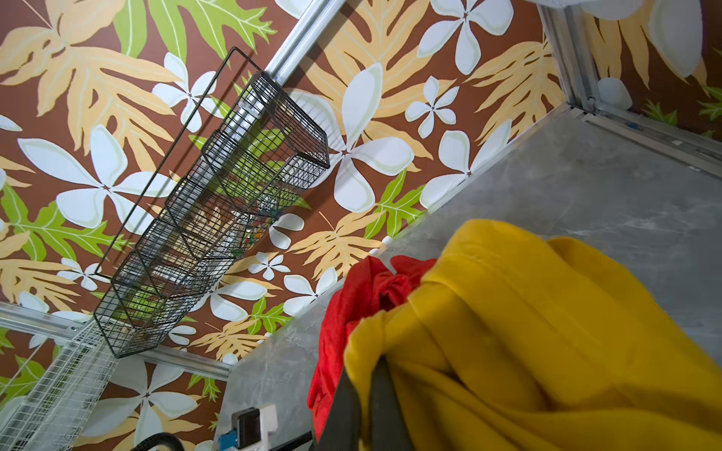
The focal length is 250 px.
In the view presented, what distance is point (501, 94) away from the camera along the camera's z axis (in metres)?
0.464

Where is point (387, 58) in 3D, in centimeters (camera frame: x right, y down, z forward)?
(4.4, -24.8, 40.6)

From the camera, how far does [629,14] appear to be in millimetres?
319

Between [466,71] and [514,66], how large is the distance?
87 mm

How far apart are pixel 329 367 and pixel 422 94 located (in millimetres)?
431

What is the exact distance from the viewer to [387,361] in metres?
0.089

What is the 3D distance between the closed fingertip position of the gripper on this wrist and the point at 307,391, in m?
0.555

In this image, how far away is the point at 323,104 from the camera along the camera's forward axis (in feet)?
1.424

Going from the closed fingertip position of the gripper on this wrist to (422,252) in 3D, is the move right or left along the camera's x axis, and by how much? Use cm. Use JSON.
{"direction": "right", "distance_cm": 12.9}

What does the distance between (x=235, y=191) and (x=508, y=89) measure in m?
0.543

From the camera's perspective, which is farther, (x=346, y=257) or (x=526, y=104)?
(x=346, y=257)

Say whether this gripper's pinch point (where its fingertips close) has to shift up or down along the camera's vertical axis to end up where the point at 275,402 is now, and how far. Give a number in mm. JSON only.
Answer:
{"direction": "down", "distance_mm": 351}

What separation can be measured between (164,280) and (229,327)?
24.6 cm

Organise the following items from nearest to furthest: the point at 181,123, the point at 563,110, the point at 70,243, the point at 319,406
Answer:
the point at 319,406 < the point at 181,123 < the point at 563,110 < the point at 70,243

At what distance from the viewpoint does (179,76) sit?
1.248 feet

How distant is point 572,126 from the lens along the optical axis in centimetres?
42.6

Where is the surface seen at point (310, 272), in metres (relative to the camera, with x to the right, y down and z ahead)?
(-0.134, 0.122, 0.680)

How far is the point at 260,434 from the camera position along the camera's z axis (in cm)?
29.3

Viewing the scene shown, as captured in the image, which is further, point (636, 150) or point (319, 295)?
point (319, 295)

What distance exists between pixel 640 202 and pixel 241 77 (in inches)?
22.35

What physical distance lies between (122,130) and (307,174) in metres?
0.302

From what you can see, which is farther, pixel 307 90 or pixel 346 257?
pixel 346 257

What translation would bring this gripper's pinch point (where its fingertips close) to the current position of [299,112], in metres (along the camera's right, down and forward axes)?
(-0.100, -0.224, 0.326)

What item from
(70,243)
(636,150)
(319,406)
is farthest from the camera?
(70,243)

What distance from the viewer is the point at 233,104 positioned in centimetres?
38.1

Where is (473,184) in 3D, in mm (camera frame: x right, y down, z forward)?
(230, -76, 515)

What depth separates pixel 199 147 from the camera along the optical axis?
0.448 m
